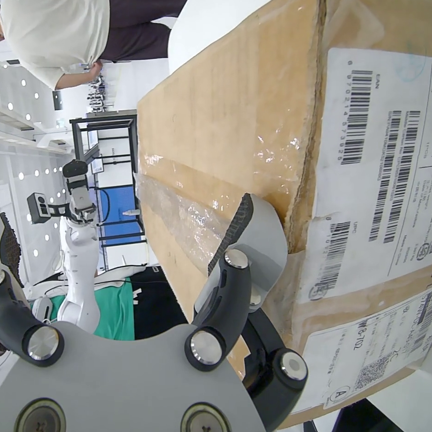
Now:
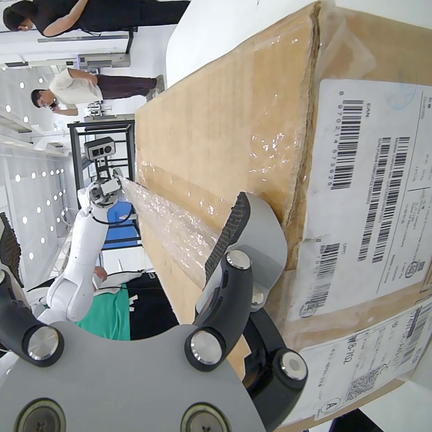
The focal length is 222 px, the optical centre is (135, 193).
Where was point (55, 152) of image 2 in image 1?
[58, 149]
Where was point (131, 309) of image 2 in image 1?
[135, 303]
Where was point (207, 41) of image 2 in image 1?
[209, 29]
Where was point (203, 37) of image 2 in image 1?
[205, 25]
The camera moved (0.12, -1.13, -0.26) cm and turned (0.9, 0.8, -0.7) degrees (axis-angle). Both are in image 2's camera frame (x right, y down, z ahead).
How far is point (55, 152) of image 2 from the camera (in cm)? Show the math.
In image 1: (58, 149)
Lens distortion: small
Without the rotation = (58, 149) rotated by (-0.9, -0.8, 0.7) degrees = (55, 151)
Shift in y = 151 − 152 = -1 px, too small to triangulate
Estimated depth ≈ 635.9 cm
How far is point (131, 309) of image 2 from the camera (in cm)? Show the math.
In image 1: (135, 303)
Lens distortion: small
Without the rotation = (135, 303) rotated by (-0.9, -0.8, 0.7) degrees = (131, 307)
Shift in y = 307 − 309 = -2 px, too small to triangulate
Estimated depth ≈ 84.7 cm
